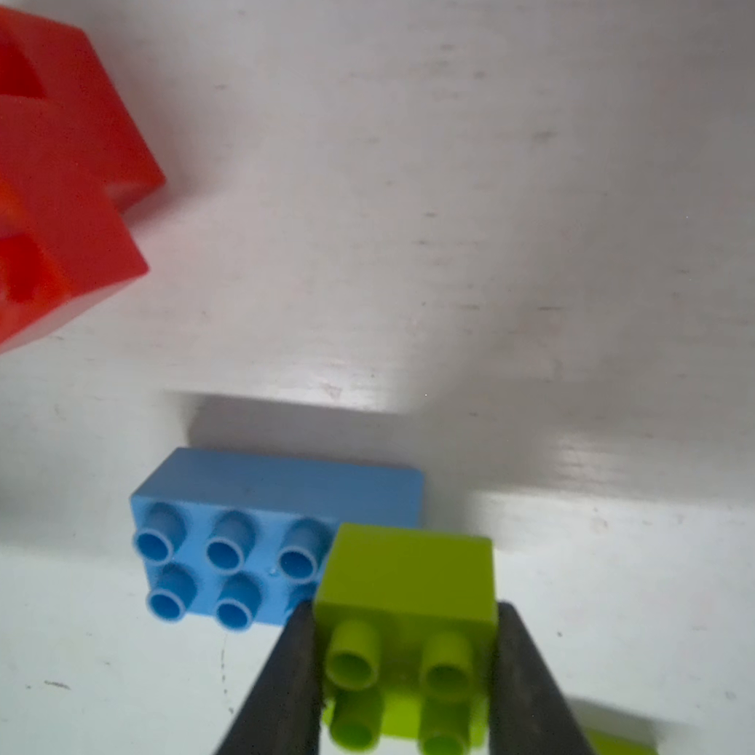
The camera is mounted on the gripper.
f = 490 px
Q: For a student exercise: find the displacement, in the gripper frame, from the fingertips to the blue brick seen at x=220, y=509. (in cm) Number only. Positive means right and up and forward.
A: -3.8, 1.4, 1.6
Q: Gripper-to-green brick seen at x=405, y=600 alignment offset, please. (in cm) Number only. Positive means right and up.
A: 0.1, 1.7
